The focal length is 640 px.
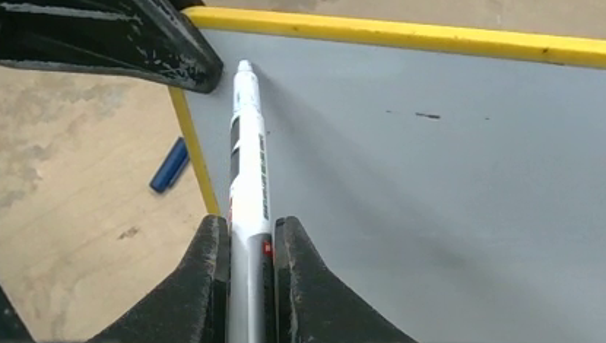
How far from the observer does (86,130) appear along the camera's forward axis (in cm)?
48.6

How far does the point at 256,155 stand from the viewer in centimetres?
16.6

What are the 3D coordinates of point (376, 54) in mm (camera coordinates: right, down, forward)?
(20, -33, 183)

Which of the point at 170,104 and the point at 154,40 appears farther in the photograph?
the point at 170,104

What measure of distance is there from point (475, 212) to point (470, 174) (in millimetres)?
15

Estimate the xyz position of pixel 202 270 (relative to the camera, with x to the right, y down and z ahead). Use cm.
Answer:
(-1.8, 1.7, 10.9)

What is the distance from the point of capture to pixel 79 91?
510mm

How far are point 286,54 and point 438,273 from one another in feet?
0.32

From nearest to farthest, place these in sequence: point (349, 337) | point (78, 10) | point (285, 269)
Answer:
1. point (349, 337)
2. point (285, 269)
3. point (78, 10)

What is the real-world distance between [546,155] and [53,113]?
1.397ft

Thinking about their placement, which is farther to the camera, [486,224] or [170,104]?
[170,104]

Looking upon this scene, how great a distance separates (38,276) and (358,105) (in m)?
0.32

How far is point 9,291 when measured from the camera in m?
0.43

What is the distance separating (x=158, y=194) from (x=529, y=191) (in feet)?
0.98

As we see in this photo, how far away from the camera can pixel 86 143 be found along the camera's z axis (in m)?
0.48

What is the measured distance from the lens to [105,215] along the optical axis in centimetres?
44.1

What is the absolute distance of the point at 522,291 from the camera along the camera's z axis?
21.8 cm

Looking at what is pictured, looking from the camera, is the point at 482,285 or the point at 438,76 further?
the point at 482,285

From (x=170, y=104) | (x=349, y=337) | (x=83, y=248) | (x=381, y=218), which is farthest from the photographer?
(x=170, y=104)

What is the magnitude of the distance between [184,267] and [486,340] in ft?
0.54

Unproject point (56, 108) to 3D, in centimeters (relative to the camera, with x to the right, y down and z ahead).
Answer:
(-20.3, -5.2, 50.7)

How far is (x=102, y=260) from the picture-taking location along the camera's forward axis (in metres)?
0.42

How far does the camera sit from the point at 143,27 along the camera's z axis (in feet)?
0.64
